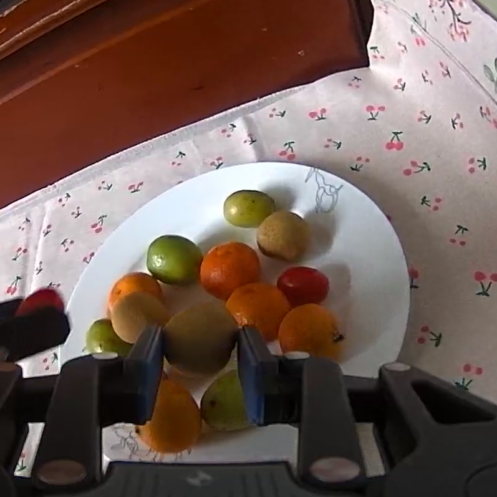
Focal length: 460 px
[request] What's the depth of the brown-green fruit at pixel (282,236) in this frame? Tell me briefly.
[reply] It's about 24.6 cm away.
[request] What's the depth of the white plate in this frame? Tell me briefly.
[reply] It's about 24.2 cm away.
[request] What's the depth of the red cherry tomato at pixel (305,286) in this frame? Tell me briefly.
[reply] It's about 22.5 cm away.
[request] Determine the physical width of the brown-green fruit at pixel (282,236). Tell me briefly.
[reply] Somewhere near 3.0 cm.
